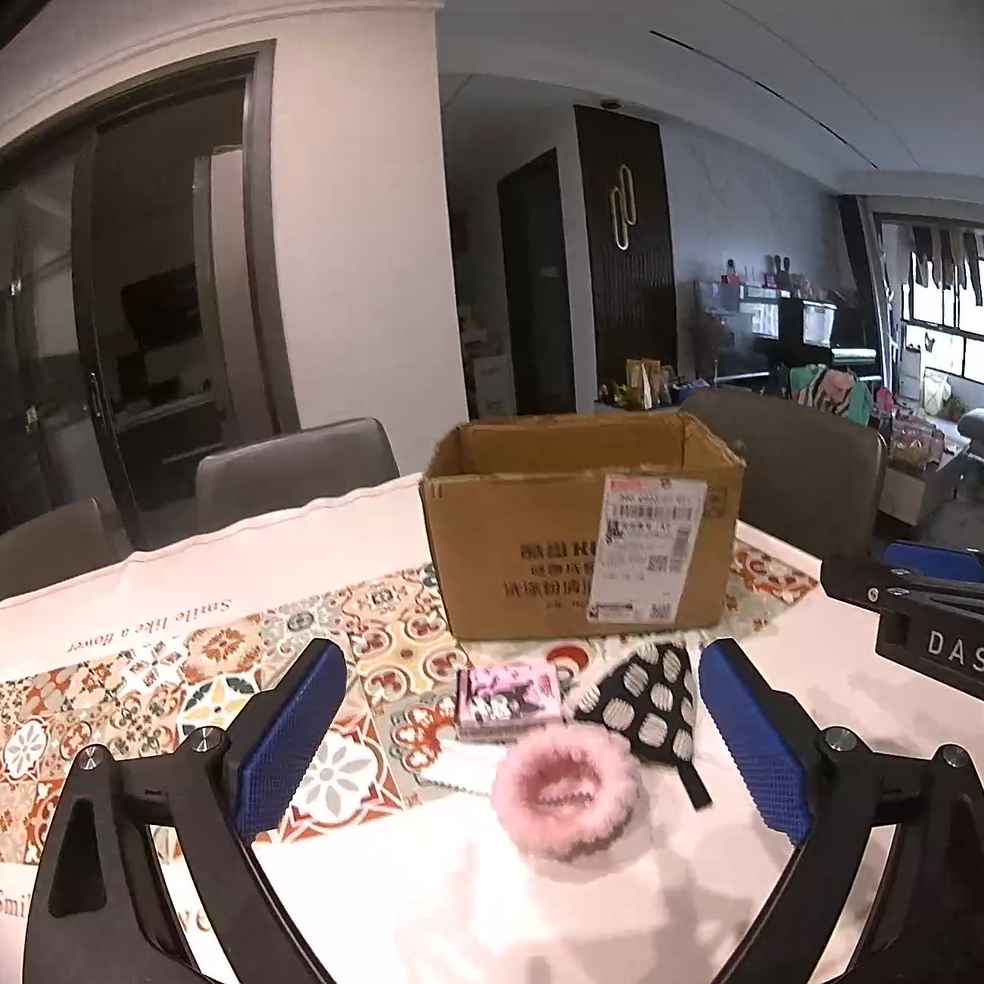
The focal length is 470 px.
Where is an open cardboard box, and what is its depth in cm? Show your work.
Pixel: (581, 530)
Opposite edges: (427, 535), (737, 516)
Apparent size = √((737 - 427)² + (535 - 516)²) = 311 px
True size ≈ 23.1 cm
Depth = focal length · true size / apparent size = 470 · 23.1 / 311 = 34.9 cm
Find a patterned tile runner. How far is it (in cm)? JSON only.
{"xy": [150, 697], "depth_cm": 31.1}
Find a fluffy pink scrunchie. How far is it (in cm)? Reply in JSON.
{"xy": [566, 795], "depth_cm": 22.4}
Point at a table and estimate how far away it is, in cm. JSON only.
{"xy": [869, 667], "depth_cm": 29.1}
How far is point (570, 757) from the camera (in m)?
0.212
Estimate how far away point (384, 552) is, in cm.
54.3
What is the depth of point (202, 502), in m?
0.662
